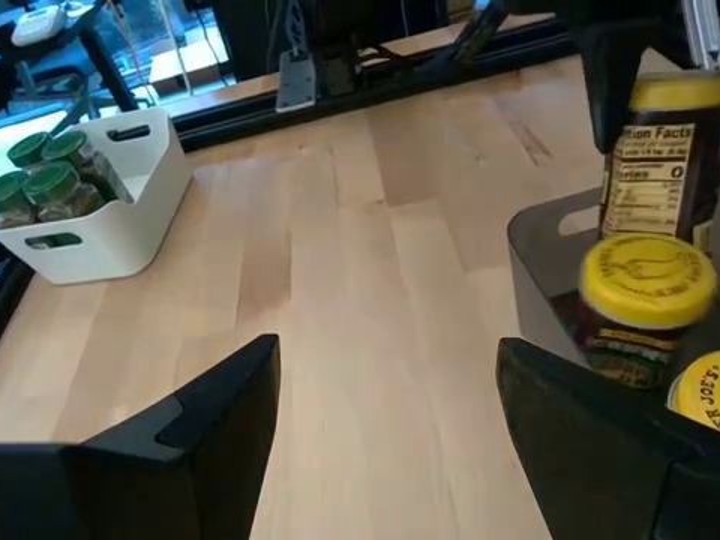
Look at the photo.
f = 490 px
Is point column 350, row 176 less than 700 millimeters away from where the picture was taken? Return a boolean. True
Tell me the distance between the camera and point column 651, row 426. 67 millimeters.
Taking depth into account, what's the distance between point column 125, row 231 and point column 326, row 194? 196 millimeters.
Distance between point column 476, row 476 and point column 350, row 176 please 325 millimeters.
Any idea how far point column 651, row 426 is from point column 401, row 95? 585 millimeters.
